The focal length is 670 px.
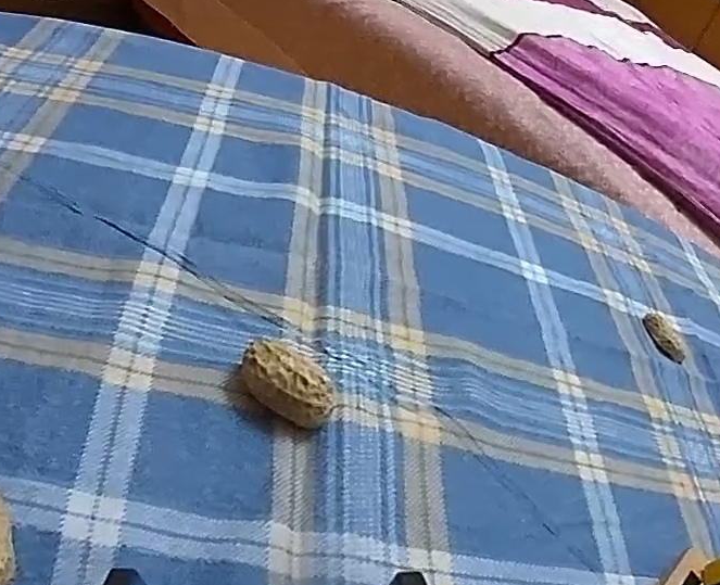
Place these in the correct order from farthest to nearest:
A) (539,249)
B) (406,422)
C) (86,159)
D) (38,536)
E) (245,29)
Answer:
(245,29), (539,249), (86,159), (406,422), (38,536)

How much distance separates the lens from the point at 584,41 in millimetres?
1207

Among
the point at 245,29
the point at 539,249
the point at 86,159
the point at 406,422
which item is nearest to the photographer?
the point at 406,422

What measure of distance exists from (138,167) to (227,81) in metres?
0.10

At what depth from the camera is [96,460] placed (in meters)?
0.15

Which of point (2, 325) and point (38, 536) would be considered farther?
point (2, 325)

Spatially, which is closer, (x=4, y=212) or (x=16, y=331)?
(x=16, y=331)

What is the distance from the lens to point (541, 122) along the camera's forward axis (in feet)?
2.78

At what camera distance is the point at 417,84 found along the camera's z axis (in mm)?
940

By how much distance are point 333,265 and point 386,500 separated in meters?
0.10

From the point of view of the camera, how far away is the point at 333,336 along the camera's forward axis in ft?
0.69

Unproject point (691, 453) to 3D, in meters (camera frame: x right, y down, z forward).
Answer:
(0.136, 0.059, 0.242)

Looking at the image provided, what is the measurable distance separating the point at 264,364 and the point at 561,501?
0.332 feet

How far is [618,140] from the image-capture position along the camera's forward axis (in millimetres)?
828

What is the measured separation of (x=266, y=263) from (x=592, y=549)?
140 millimetres

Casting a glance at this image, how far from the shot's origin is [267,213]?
0.814 ft

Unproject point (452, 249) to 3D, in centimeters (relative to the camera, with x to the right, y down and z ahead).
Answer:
(3.9, -1.9, 27.8)

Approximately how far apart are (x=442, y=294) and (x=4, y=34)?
0.26 m

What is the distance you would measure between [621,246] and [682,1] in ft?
10.20

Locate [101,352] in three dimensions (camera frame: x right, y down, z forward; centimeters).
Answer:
(-7.0, 1.5, 17.2)

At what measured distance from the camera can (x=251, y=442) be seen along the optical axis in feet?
0.55

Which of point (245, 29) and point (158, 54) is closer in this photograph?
point (158, 54)

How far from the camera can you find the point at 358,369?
20.3 centimetres
